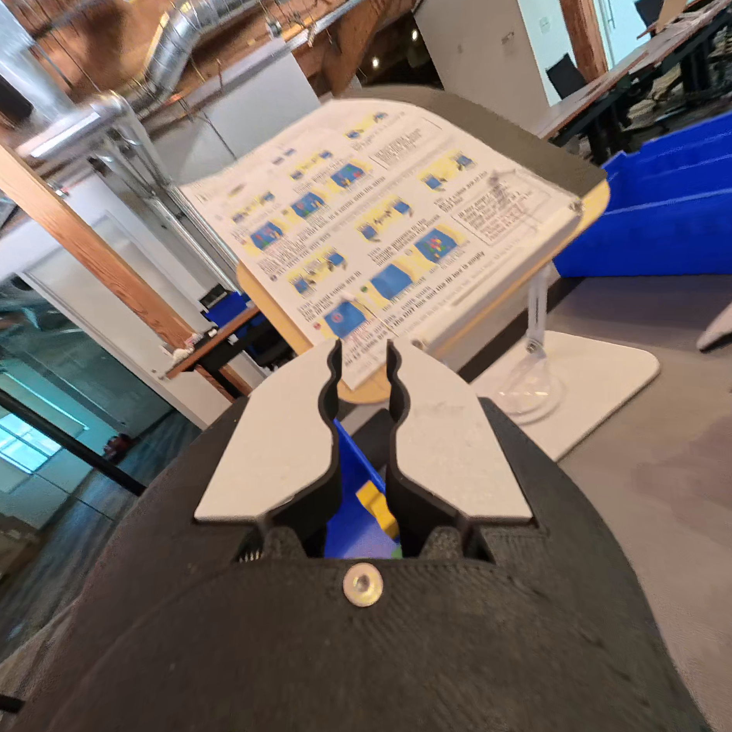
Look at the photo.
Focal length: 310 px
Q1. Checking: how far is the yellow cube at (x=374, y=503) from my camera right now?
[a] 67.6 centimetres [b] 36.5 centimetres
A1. [b]

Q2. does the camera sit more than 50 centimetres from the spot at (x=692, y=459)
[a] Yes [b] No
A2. [b]

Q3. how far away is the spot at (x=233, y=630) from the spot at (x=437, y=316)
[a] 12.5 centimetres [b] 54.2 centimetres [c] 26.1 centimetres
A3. [c]

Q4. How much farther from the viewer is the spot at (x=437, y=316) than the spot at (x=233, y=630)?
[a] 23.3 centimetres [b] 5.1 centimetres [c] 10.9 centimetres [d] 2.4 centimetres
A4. [a]

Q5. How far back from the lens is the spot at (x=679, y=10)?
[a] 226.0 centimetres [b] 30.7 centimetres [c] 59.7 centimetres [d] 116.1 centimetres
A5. [a]

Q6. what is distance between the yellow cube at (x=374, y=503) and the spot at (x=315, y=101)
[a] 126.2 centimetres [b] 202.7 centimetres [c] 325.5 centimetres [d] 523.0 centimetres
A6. [d]

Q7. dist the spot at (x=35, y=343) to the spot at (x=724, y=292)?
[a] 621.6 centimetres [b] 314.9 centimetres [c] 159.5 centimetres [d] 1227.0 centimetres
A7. [a]

